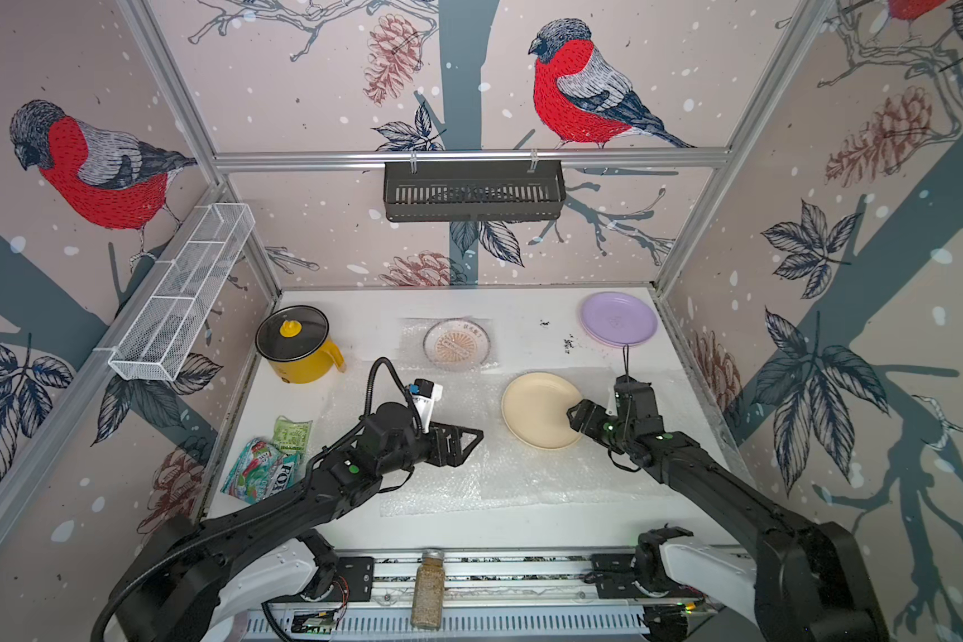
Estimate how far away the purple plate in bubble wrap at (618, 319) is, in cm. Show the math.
True size ≈ 20.8 cm
Opposite edges: (579, 319), (657, 319)
Apparent size = 657 - 579 = 78 px
Focal length ≈ 410 px
Distance = focal length · true size / apparent size = 410 · 20.8 / 78 = 109.3 cm
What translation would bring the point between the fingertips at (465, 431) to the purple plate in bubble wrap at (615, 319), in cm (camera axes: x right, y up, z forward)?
43.7, 21.7, 35.8
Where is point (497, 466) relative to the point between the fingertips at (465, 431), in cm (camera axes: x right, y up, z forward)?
7.3, -10.0, 9.2
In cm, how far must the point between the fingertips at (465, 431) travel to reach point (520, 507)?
21.0
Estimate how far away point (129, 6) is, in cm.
70.9
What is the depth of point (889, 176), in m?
0.583
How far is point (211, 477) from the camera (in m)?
0.923
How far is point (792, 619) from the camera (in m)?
0.403
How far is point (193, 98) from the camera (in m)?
0.853
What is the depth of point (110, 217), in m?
0.698
